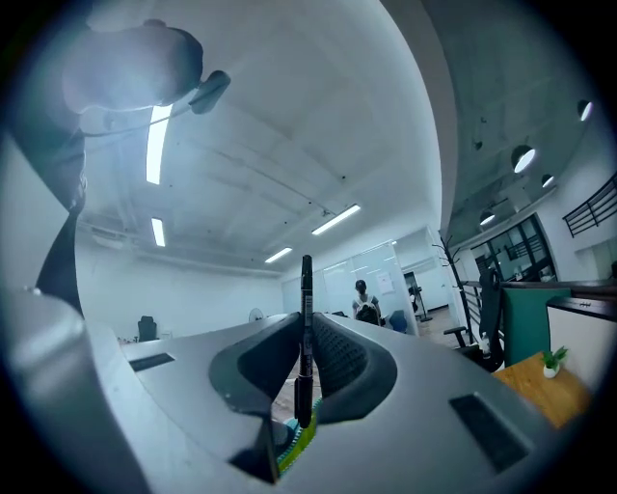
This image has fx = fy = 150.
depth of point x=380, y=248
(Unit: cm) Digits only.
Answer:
357.7
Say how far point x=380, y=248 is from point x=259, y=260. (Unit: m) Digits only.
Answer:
4.580
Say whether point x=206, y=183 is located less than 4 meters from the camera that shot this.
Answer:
yes
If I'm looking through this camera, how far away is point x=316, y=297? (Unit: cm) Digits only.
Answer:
470.4
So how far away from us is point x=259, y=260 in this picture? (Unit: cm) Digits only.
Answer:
588.9
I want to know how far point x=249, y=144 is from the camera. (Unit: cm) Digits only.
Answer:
228.2
